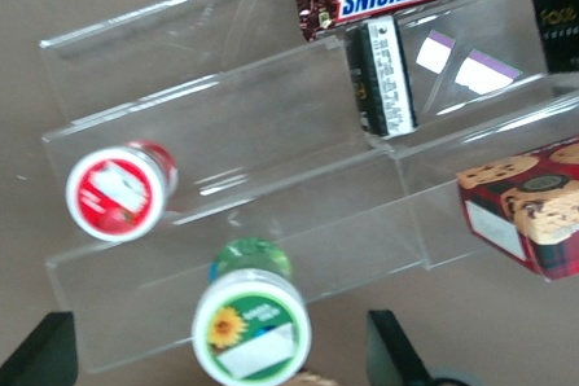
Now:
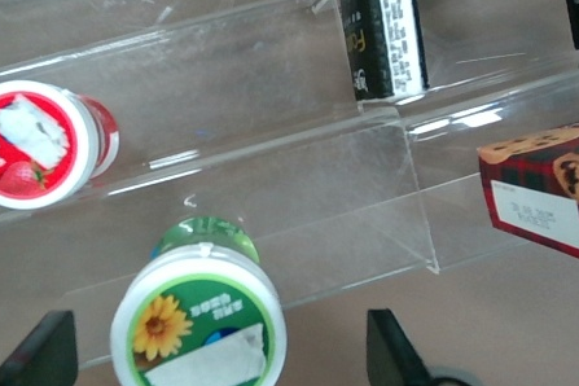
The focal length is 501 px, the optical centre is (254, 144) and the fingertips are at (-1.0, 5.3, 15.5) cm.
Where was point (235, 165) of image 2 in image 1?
[268, 197]
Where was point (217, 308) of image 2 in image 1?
[261, 314]
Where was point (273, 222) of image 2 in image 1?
[300, 236]
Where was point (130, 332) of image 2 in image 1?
[205, 330]
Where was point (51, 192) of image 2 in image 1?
[137, 229]
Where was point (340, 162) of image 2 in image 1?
[348, 190]
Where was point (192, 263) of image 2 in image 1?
[243, 285]
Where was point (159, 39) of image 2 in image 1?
[202, 90]
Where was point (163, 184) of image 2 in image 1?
[215, 214]
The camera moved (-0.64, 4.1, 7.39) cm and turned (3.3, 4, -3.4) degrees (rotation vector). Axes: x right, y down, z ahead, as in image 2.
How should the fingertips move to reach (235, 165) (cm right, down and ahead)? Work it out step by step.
Same point in image 1: (268, 197)
Lens distortion: small
With the camera's turn undone = (268, 197) rotated by (-3.3, -4, 3.4) degrees = (229, 226)
Parallax in y = 226 − 165 = 61 px
Pixels from centre = 226 − 144 = 82 px
Depth = (focal length × move down − pixels from centre × move ahead) ÷ parallax = (501 × 4.1 − 82 × 7.39) ÷ 61 = (2054.1 − 605.98) ÷ 61 = 1448.12 ÷ 61 = 23.7 cm
Right of the camera = (x − centre x) × depth ÷ focal length = (235 − 254) × 23.7 ÷ 501 = -0.9 cm
Down from the camera = (y − centre y) × depth ÷ focal length = (165 − 144) × 23.7 ÷ 501 = 1.0 cm
From the fingertips = (right, down, depth) − fingertips = (-0.9, 1.0, 23.7) − (-1.0, 5.3, 15.5) = (0.1, -4.3, 8.2) cm
Is that point where the fingertips would close? no
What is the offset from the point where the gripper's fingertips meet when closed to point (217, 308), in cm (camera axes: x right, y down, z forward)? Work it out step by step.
Same point in image 1: (261, 314)
Lens distortion: small
With the camera's turn undone = (261, 314) rotated by (-3.3, -4, 3.4) degrees = (215, 346)
Parallax in y = 346 − 308 = 38 px
Pixels from centre = 346 − 144 = 202 px
Depth = (focal length × move down − pixels from centre × move ahead) ÷ parallax = (501 × 4.1 − 202 × 7.39) ÷ 38 = (2054.1 − 1492.78) ÷ 38 = 561.32 ÷ 38 = 14.8 cm
Right of the camera = (x − centre x) × depth ÷ focal length = (217 − 254) × 14.8 ÷ 501 = -1.1 cm
Down from the camera = (y − centre y) × depth ÷ focal length = (308 − 144) × 14.8 ÷ 501 = 4.8 cm
From the fingertips = (right, down, depth) − fingertips = (-1.1, 4.8, 14.8) − (-1.0, 5.3, 15.5) = (-0.1, -0.5, -0.7) cm
Is that point where the fingertips would close? yes
